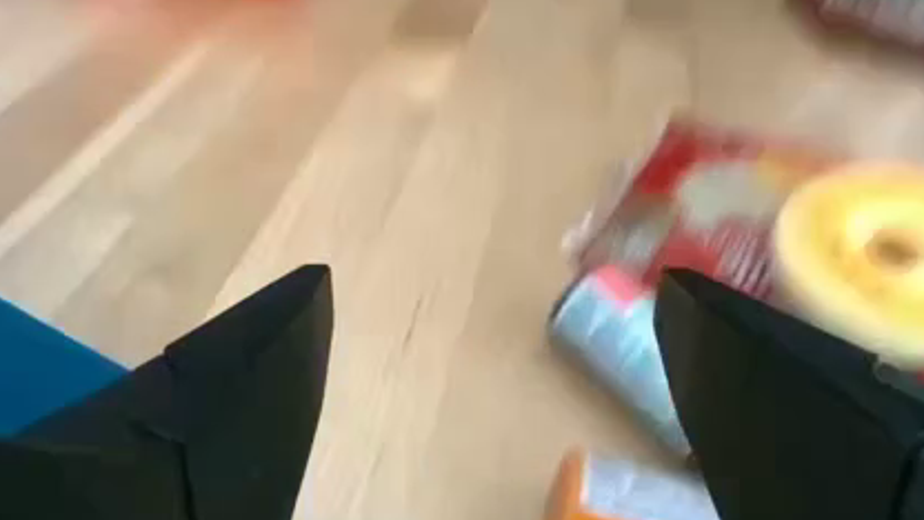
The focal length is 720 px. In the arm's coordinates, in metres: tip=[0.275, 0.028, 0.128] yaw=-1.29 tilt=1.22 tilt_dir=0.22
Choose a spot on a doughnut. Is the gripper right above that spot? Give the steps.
Doughnut: at (902, 256)
Spot straight below the gripper: below the picture
Error right in the picture ≈ 0.179 m
Error up in the picture ≈ 0.110 m
Picture right, in the arm's axes = (cos(yaw), sin(yaw)) = (cos(-1.29), sin(-1.29)) = (0.277, -0.961)
Picture up, in the arm's axes = (-sin(yaw), cos(yaw)) = (0.961, 0.277)
Move = error right × picture right + error up × picture up = 0.179 × (0.277, -0.961) + 0.110 × (0.961, 0.277) = (0.155, -0.142) m
Target = tip + move = (0.275, 0.028) + (0.155, -0.142) = (0.430, -0.114) m
Distance to move = √(0.155² + (-0.142)²) = 0.210 m
Lined up (within 0.02 m)? 0.210 ≥ 0.02, so no
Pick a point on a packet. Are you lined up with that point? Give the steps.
Packet: at (711, 201)
Spot straight below the gripper: below the picture
Error right in the picture ≈ 0.137 m
Error up in the picture ≈ 0.169 m
Picture right, in the arm's axes = (cos(yaw), sin(yaw)) = (cos(-1.29), sin(-1.29)) = (0.277, -0.961)
Picture up, in the arm's axes = (-sin(yaw), cos(yaw)) = (0.961, 0.277)
Move = error right × picture right + error up × picture up = 0.137 × (0.277, -0.961) + 0.169 × (0.961, 0.277) = (0.200, -0.085) m
Target = tip + move = (0.275, 0.028) + (0.200, -0.085) = (0.475, -0.057) m
Distance to move = √(0.200² + (-0.085)²) = 0.217 m
Lined up (within 0.02 m)? 0.217 ≥ 0.02, so no
